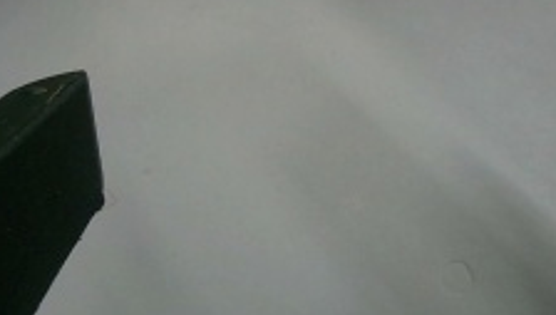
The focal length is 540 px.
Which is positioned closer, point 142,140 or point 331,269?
point 331,269

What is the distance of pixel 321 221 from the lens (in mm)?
141

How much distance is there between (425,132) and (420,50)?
2.6 centimetres

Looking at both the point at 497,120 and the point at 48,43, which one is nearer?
the point at 497,120

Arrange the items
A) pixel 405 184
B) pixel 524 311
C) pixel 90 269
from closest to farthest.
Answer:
pixel 524 311 → pixel 405 184 → pixel 90 269

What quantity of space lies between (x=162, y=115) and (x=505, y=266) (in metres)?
0.11

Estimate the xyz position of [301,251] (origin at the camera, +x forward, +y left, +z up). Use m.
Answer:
(0.139, -0.006, -0.024)

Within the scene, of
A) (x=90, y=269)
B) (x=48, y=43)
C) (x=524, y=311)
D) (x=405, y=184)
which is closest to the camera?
(x=524, y=311)

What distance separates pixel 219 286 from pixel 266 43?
76 mm

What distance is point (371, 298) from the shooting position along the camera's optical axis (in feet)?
0.42

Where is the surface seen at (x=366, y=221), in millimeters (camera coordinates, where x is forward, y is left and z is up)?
(137, -22, -16)

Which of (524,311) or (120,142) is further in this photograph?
(120,142)

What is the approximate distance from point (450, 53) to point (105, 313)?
118 millimetres

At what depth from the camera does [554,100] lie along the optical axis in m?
0.13

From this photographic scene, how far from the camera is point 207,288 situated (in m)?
0.14

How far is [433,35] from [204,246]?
0.285ft

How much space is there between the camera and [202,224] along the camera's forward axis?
152 mm

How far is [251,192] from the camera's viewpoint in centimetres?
15.1

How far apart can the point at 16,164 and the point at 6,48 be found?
0.551 feet

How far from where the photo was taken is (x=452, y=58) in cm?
14.6

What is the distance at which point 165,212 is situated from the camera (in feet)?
0.52

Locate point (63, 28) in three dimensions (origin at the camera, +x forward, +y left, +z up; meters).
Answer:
(0.208, 0.083, 0.050)

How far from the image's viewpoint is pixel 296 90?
0.16 meters
